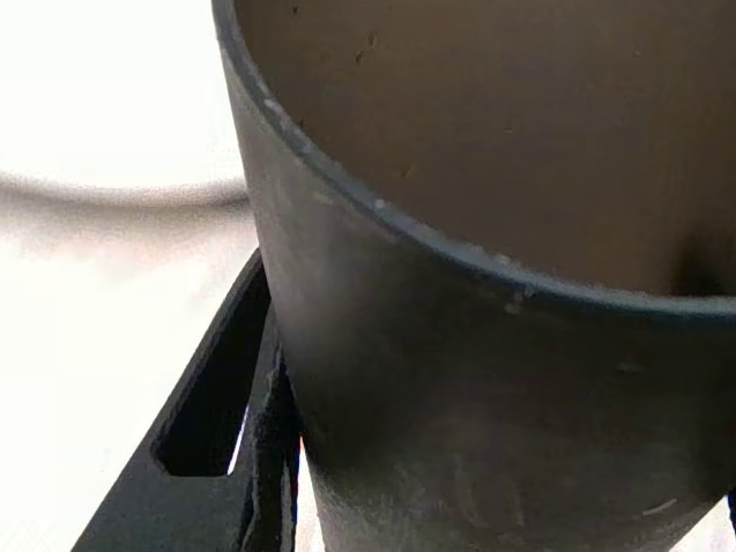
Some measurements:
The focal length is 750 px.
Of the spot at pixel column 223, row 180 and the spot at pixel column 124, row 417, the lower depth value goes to the spot at pixel column 124, row 417.
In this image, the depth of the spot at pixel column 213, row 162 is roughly ten inches.
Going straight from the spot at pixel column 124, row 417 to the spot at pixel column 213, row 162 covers four inches.
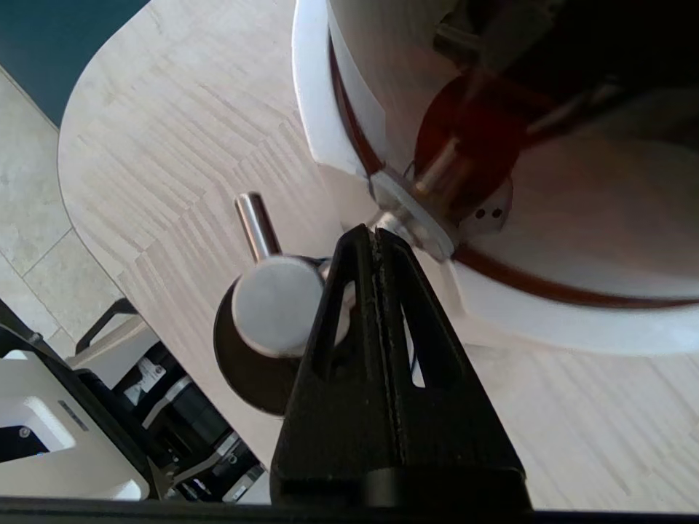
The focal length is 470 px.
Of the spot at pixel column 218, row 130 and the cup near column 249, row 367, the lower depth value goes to the cup near column 249, row 367.
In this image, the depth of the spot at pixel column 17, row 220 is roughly fifty-two inches.
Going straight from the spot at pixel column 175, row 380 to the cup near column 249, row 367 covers thirty-three inches.
